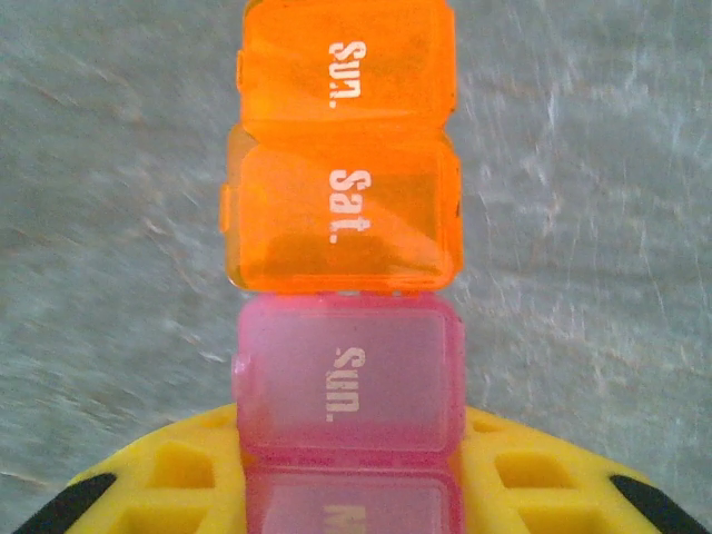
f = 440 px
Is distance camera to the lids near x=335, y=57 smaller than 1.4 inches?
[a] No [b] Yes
a
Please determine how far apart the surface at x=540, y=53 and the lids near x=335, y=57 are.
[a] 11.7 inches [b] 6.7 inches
b
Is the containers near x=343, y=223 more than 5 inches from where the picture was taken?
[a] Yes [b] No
b
